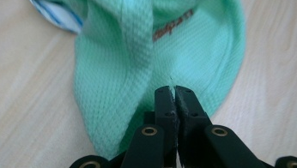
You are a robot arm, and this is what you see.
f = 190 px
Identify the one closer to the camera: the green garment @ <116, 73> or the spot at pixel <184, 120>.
spot at pixel <184, 120>

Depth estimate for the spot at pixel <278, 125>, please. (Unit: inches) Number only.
4.8

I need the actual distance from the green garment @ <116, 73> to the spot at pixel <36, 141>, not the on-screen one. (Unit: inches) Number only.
2.5

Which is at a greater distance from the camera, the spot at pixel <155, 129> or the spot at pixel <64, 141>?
spot at pixel <64, 141>

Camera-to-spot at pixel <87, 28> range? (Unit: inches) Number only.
4.2

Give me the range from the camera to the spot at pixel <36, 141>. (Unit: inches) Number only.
4.3

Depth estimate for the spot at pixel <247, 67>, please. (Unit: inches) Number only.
5.4

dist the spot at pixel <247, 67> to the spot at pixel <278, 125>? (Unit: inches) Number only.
1.8

